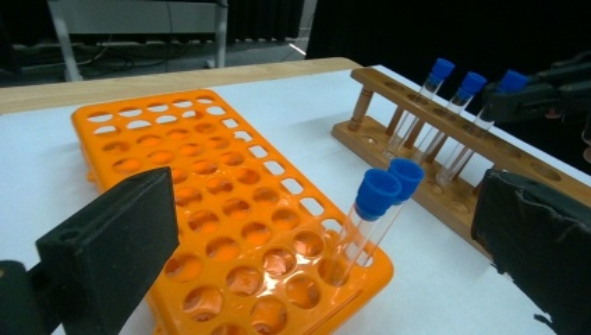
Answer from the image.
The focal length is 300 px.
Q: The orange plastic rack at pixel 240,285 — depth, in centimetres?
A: ~16cm
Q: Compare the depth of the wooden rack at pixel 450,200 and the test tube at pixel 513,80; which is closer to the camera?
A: the test tube
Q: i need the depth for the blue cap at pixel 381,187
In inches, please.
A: ~5in
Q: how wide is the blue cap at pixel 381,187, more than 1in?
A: no
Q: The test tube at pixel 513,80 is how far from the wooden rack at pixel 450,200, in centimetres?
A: ~12cm
